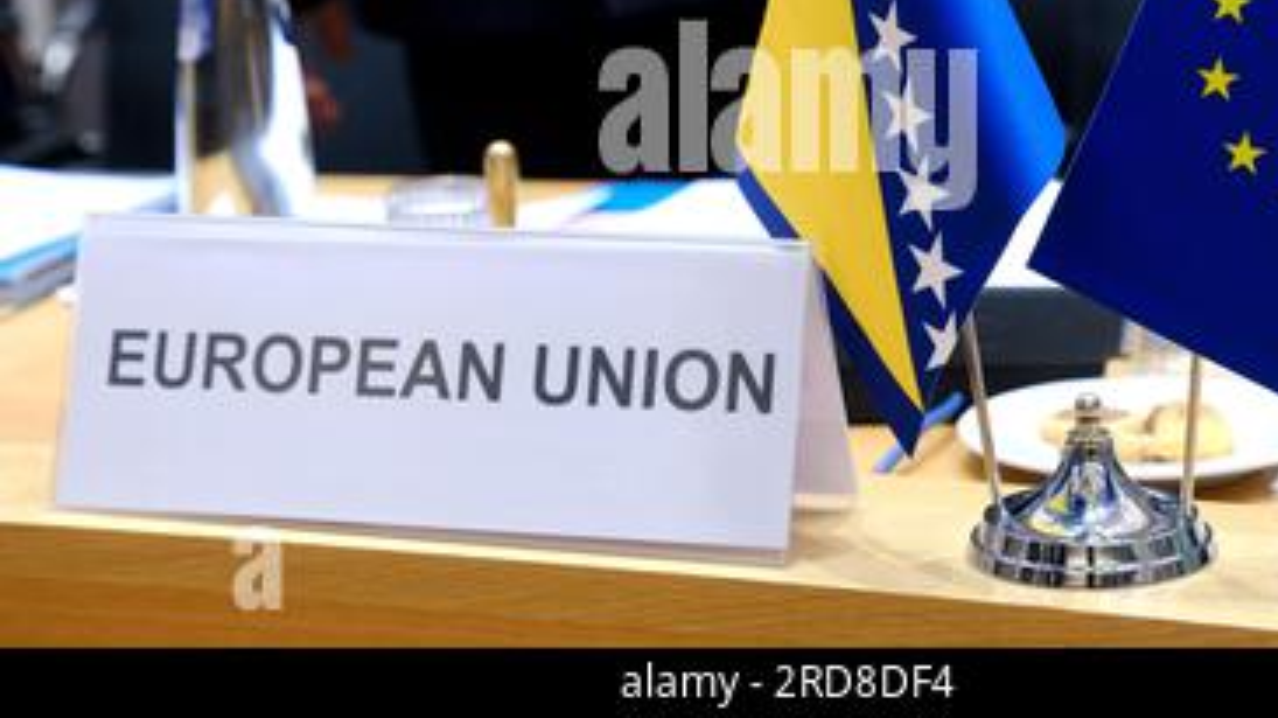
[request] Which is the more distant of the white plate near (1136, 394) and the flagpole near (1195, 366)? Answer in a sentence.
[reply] When the white plate near (1136, 394) and the flagpole near (1195, 366) are compared by camera distance, the farther is the white plate.
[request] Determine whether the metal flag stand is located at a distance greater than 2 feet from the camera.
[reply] Yes
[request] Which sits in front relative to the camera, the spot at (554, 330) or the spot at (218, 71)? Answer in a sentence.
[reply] Comparing how far the spot at (554, 330) and the spot at (218, 71) are from the camera, the nearer is the spot at (554, 330).
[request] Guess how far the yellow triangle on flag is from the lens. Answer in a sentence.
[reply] From the lens, the yellow triangle on flag is about 4.8 feet away.
